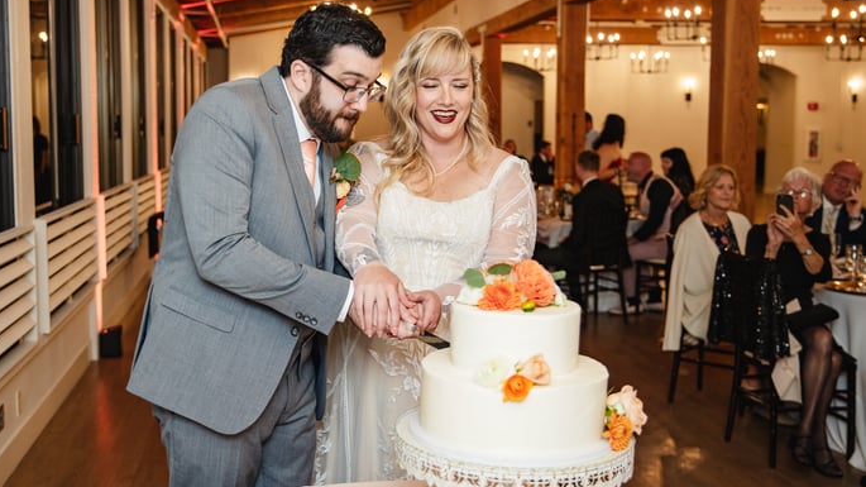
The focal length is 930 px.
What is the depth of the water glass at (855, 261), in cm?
523.8
